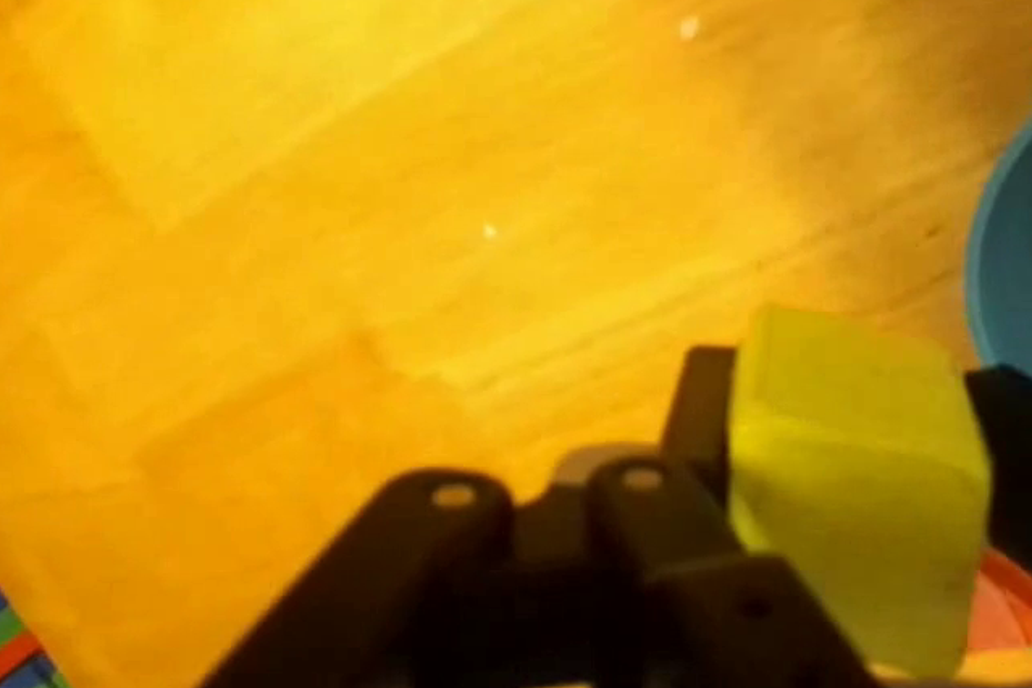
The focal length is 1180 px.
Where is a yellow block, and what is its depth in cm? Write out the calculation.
Location: (856, 440)
Edge pixels: (732, 469), (983, 514)
Size in the image = sqrt((983 - 732)^2 + (514 - 469)^2) = 255 px
Real size: about 2.8 cm
Distance from the camera = focal length * real size / size in the image = 1180 * 2.8 / 255 = 13.0 cm
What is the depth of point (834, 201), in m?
0.289
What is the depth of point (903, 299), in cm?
29.2
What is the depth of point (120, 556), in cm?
48.3
